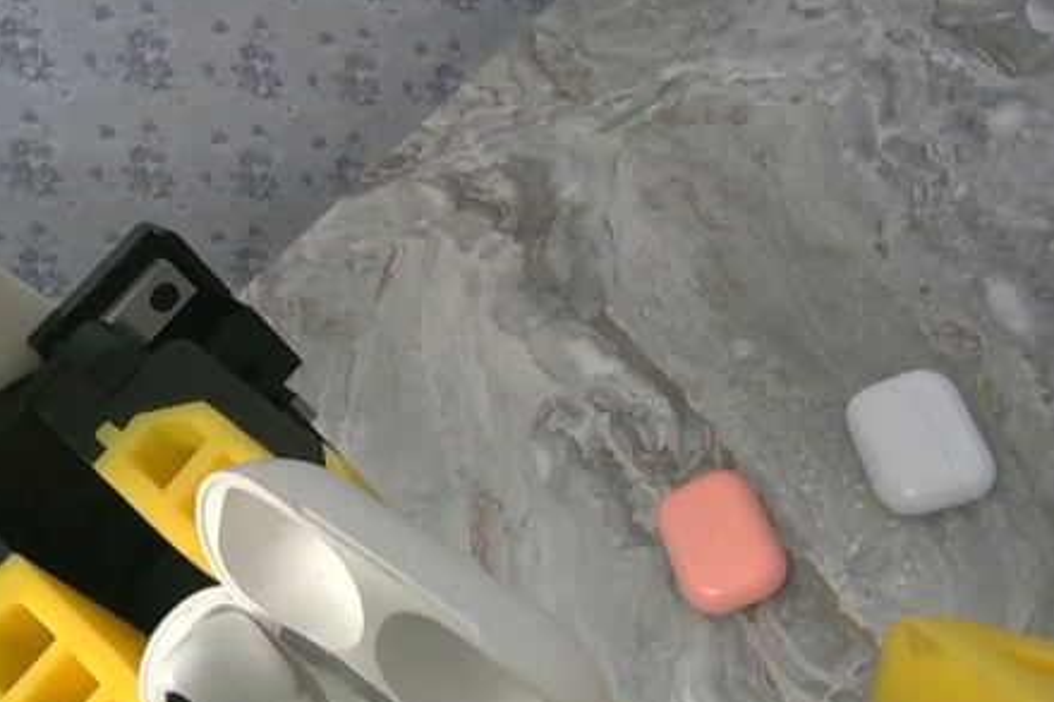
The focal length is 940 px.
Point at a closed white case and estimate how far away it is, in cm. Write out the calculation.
Position in the image: (921, 442)
Edges: (894, 377), (948, 508)
Size in the image = sqrt((948 - 894)^2 + (508 - 377)^2) = 142 px
True size: about 5.7 cm
Distance from the camera = focal length * true size / size in the image = 940 * 5.7 / 142 = 37.7 cm
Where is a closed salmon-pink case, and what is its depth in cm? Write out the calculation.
Position in the image: (722, 540)
Edges: (688, 481), (750, 605)
Size in the image = sqrt((750 - 688)^2 + (605 - 481)^2) = 139 px
True size: about 5.8 cm
Distance from the camera = focal length * true size / size in the image = 940 * 5.8 / 139 = 39.2 cm
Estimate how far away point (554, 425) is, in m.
0.500
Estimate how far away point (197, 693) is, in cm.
11.0
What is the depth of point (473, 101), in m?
0.718
